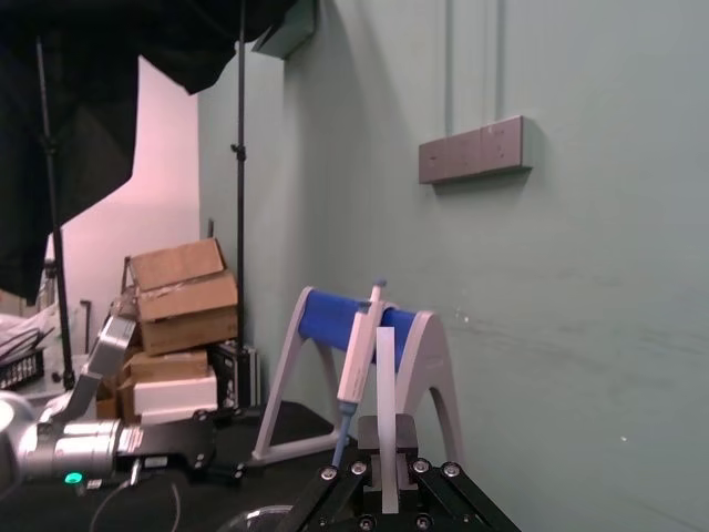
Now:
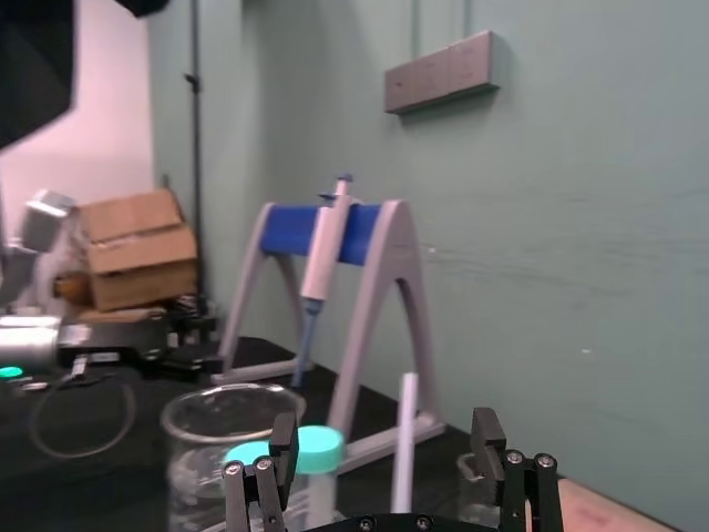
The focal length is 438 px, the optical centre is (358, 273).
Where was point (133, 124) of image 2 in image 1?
[182, 173]
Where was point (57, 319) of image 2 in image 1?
[113, 425]
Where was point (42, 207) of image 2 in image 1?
[108, 339]
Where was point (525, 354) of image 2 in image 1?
[563, 435]
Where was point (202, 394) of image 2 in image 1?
[246, 516]
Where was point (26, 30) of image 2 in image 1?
[95, 111]
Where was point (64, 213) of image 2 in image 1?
[127, 343]
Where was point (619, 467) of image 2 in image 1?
out of view
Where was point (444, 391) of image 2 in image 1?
[480, 463]
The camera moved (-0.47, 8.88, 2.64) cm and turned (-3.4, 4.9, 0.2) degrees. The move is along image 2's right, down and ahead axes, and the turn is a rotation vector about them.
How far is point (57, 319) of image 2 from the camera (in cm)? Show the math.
Match in image 1: (113, 425)
Lens distortion: small
With the camera's turn undone = (113, 425) rotated by (3.4, -4.9, -0.2) degrees = (67, 405)
Disparity in y = 405 - 319 = 86 px
Pixels from centre = 405 - 273 = 132 px
Depth = (focal length × move down - pixels from centre × move ahead) / disparity = (438 × 8.88 - 132 × 2.64) / 86 = (3889.44 - 348.48) / 86 = 3540.96 / 86 = 41.2 cm
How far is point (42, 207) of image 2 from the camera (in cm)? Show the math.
Match in image 1: (108, 339)
Lens distortion: small
With the camera's turn undone = (108, 339) rotated by (3.4, -4.9, -0.2) degrees = (58, 316)
Disparity in y = 316 - 207 = 109 px
Pixels from centre = 316 - 273 = 43 px
Depth = (focal length × move down - pixels from centre × move ahead) / disparity = (438 × 8.88 - 43 × 2.64) / 109 = (3889.44 - 113.52) / 109 = 3775.92 / 109 = 34.6 cm
